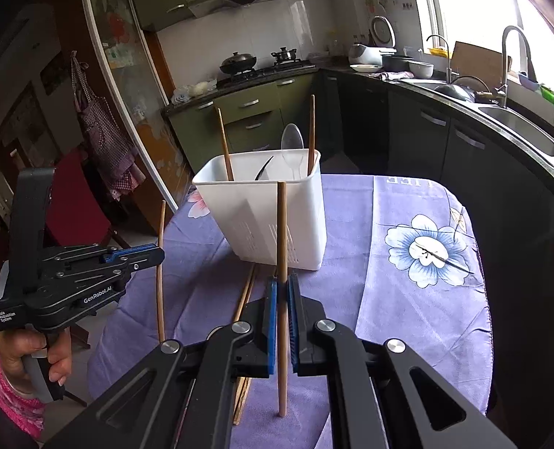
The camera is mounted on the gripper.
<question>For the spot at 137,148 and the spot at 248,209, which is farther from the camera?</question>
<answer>the spot at 137,148</answer>
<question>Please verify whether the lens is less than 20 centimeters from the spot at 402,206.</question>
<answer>no</answer>
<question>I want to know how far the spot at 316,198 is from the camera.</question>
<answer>23.6 centimeters</answer>
